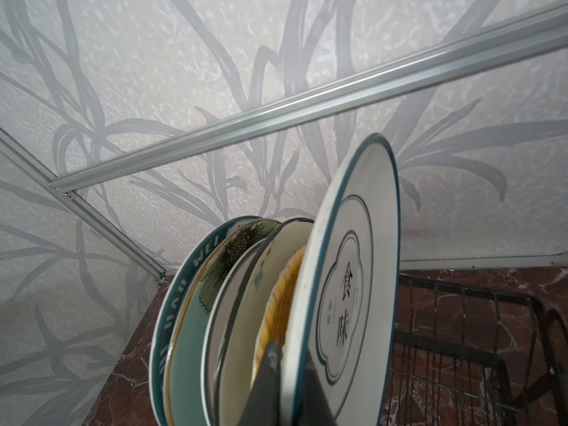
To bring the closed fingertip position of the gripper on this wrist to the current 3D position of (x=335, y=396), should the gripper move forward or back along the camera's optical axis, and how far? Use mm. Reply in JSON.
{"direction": "forward", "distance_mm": 55}

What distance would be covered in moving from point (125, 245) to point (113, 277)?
0.097 meters

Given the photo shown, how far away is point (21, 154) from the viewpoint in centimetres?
57.5

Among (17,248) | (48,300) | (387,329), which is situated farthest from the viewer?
(48,300)

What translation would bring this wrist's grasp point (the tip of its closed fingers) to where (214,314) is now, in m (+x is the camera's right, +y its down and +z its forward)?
(-0.048, 0.017, 0.077)

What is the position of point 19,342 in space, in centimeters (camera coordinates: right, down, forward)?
(-62.1, 28.5, 55.8)

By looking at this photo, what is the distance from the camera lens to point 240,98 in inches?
15.22

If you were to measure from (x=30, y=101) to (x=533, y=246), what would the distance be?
3.334 ft

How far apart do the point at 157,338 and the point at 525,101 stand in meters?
0.472

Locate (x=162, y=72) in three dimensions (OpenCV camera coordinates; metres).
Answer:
(-0.195, -0.210, 0.386)

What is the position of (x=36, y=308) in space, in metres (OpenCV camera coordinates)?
(-0.613, 0.222, 0.591)

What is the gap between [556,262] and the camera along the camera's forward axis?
431 millimetres

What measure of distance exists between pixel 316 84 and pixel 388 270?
0.264 metres

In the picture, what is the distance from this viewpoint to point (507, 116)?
32.5 cm

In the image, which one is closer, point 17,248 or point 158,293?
point 17,248

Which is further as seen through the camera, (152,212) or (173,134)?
(152,212)

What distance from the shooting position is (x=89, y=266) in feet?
2.293

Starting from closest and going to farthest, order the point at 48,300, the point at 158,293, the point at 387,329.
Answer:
the point at 387,329
the point at 48,300
the point at 158,293

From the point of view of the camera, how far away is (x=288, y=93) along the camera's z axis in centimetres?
36.5

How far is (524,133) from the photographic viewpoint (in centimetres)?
33.4

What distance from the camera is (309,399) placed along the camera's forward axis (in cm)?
6.4

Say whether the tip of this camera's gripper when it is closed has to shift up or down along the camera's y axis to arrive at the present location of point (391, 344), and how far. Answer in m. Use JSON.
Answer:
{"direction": "down", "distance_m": 0.058}

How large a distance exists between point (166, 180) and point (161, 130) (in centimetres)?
12.8

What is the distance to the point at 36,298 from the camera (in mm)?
593

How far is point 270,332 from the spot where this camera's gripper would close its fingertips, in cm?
6.3

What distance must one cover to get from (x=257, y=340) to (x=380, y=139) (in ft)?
0.444

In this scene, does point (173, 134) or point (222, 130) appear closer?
point (222, 130)
